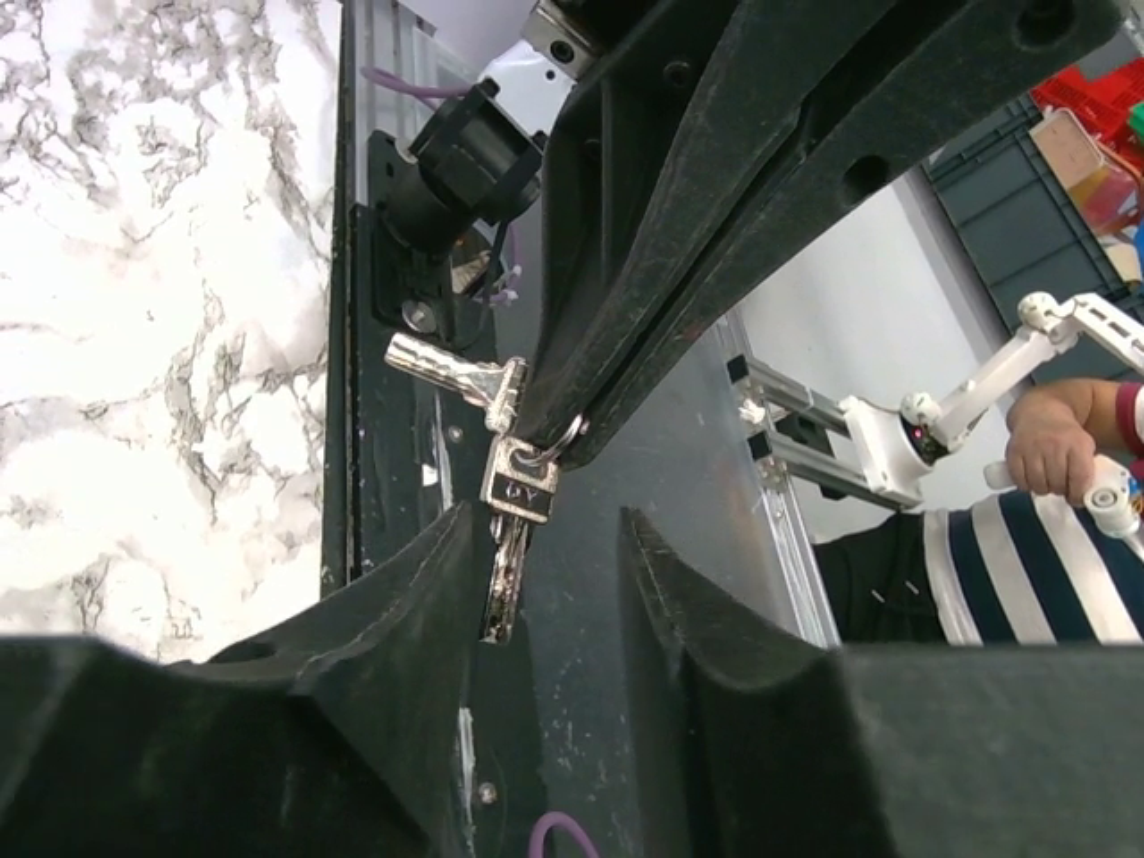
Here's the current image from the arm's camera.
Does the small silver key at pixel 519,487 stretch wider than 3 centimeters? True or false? False.
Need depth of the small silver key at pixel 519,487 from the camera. 0.141 meters.
